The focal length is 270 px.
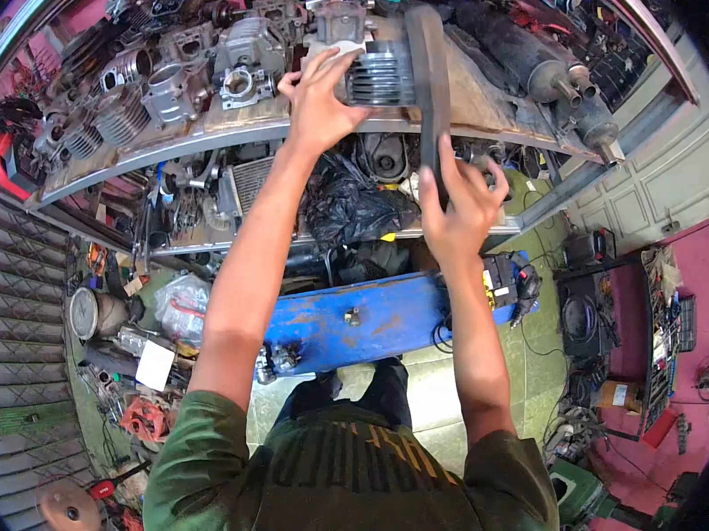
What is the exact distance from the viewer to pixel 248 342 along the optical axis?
296mm

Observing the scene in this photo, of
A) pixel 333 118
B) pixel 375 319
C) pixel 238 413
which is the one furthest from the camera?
pixel 375 319

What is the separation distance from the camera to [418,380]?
51.25 inches

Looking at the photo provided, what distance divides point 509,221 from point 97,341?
2.181 m

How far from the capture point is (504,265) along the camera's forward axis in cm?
87.8

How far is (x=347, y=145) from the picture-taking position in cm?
87.5

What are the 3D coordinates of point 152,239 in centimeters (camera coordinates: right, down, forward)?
(-79.6, -10.5, 86.3)

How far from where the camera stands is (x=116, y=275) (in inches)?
48.63

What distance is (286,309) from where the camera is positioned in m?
0.897

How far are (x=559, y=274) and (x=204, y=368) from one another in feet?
6.487

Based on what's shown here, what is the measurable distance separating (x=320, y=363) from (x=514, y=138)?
32.28 inches

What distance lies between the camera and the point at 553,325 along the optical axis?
4.674 feet

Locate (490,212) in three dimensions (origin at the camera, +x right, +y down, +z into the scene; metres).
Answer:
(0.141, -0.055, 0.255)

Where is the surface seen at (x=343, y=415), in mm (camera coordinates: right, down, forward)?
(-18, 304, 494)

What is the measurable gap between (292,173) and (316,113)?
0.080 m

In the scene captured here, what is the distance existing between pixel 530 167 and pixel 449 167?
178.3 cm

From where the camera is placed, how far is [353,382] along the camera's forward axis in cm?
127.7

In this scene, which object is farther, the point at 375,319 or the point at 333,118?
the point at 375,319

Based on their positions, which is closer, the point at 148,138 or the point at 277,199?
the point at 277,199

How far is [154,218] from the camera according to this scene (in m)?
0.868

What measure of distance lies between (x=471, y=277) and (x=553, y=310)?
5.424 ft

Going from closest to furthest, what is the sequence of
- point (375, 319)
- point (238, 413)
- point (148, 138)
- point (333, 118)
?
point (238, 413) → point (333, 118) → point (148, 138) → point (375, 319)
